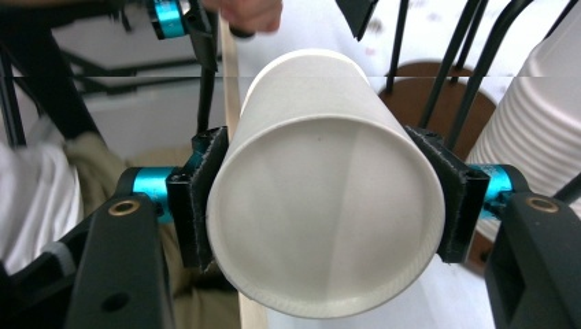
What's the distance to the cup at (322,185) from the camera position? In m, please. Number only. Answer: 0.071
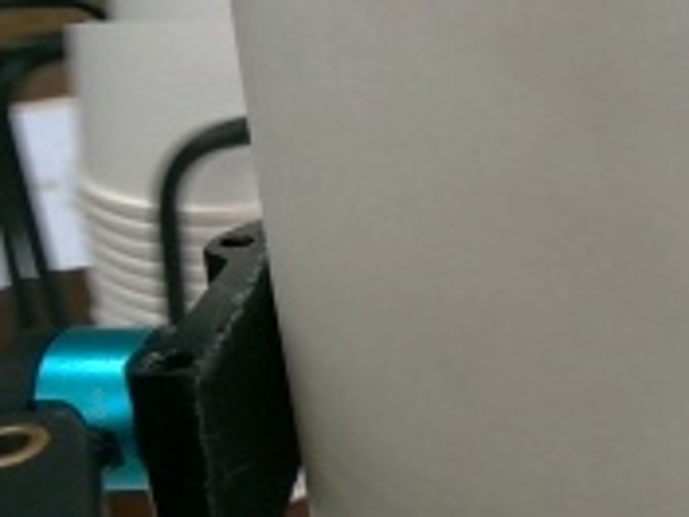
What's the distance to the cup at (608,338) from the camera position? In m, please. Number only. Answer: 0.051
